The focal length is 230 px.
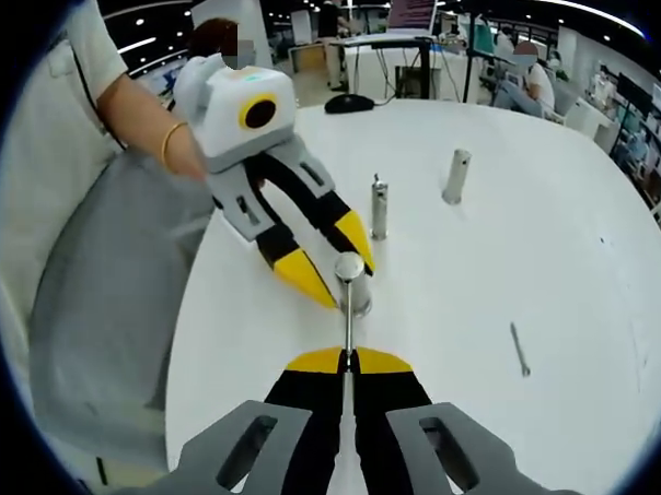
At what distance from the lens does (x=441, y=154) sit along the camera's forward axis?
0.31m

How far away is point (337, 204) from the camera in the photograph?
169 mm

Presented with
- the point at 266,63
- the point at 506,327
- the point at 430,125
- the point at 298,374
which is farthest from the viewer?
the point at 266,63

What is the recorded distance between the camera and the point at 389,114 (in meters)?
0.42

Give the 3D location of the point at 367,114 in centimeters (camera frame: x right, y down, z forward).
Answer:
(7.4, -28.2, 42.8)

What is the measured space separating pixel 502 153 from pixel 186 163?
0.46m

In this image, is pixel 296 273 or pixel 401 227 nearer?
pixel 296 273

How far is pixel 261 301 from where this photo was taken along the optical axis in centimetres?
20.7

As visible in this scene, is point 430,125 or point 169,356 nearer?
point 169,356

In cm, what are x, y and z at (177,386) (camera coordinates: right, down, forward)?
(-15.1, 13.5, 15.9)

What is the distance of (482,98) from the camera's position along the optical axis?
1.65 metres

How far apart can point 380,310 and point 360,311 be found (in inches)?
0.66

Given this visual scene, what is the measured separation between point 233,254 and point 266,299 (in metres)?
0.08

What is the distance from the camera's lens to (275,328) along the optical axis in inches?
7.42

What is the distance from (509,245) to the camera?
19.8 centimetres

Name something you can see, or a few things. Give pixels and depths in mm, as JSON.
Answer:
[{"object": "loose cotter pin", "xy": [518, 349], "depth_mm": 136}]

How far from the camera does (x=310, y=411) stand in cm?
5.5

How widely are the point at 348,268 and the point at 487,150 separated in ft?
1.18
